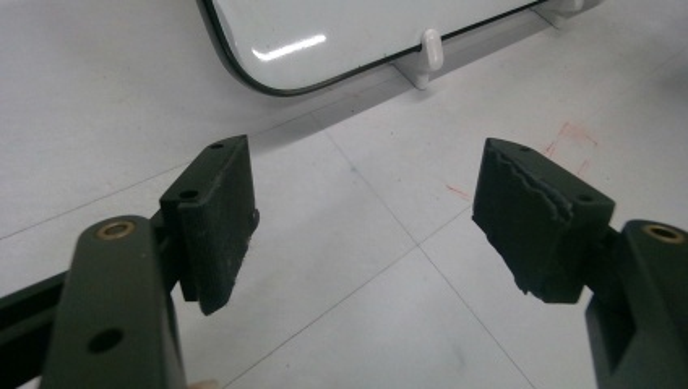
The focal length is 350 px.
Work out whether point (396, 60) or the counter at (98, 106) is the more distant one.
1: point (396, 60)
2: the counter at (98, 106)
1
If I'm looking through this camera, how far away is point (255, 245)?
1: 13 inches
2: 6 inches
2
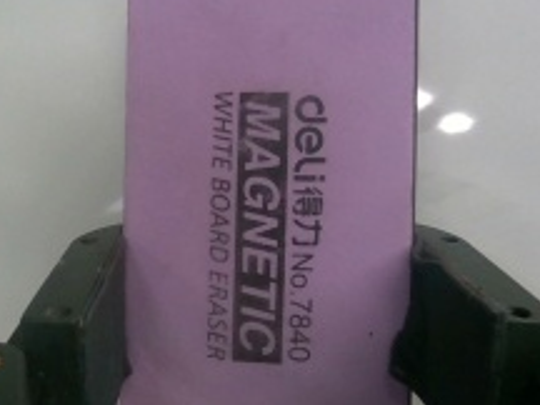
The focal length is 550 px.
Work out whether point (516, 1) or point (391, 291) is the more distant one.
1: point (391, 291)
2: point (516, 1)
2
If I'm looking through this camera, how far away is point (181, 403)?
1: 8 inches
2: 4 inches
2
